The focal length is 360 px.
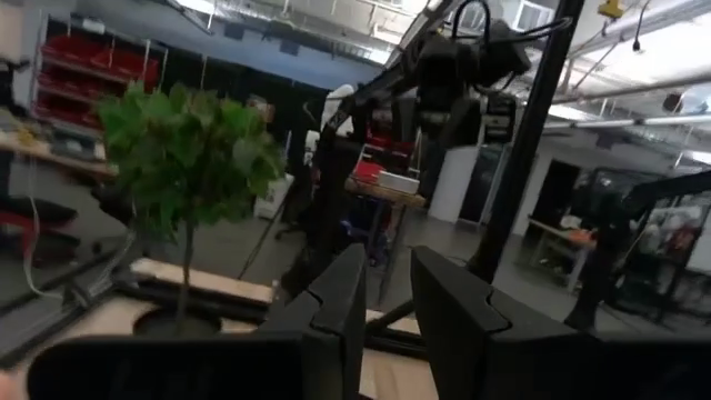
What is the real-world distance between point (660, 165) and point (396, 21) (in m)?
3.852

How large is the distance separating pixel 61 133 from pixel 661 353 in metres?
2.659

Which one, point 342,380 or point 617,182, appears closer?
point 342,380

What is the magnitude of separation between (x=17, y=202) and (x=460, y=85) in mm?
3212

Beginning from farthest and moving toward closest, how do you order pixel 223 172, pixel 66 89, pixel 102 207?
pixel 66 89 > pixel 102 207 > pixel 223 172

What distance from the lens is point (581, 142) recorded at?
15.912ft

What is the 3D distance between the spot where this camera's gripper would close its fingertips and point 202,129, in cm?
33.5

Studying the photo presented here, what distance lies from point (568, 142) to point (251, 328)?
17.370 ft

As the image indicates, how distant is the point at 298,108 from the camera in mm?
4946

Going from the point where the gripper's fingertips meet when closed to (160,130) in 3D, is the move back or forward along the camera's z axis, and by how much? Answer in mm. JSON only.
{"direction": "forward", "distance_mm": 257}

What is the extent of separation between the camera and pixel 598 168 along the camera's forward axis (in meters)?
4.790

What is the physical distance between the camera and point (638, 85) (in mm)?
3842

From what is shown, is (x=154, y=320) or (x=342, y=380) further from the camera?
(x=154, y=320)

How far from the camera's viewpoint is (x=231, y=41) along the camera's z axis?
4813mm

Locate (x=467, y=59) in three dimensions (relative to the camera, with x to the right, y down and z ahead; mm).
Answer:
(135, -178, 442)

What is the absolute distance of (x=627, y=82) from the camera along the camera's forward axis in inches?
154.76

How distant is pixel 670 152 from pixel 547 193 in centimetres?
152.3

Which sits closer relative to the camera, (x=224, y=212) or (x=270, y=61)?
(x=224, y=212)

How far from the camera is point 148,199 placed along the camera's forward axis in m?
0.395

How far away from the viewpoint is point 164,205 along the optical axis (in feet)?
1.286

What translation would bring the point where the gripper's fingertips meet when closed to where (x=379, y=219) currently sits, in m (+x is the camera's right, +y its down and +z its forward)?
(0.201, 0.139, 3.432)

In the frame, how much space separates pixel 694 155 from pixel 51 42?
8.027 metres

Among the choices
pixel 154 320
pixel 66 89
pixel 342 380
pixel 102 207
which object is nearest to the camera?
pixel 342 380

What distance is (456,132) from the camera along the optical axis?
43.1 centimetres

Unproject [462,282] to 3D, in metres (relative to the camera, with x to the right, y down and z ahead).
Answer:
(0.023, 0.018, 0.079)

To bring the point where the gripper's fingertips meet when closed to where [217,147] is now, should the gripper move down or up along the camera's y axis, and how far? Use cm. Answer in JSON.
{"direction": "up", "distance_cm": 8.0}

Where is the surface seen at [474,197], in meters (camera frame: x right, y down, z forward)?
(1.657, -0.086, 5.091)
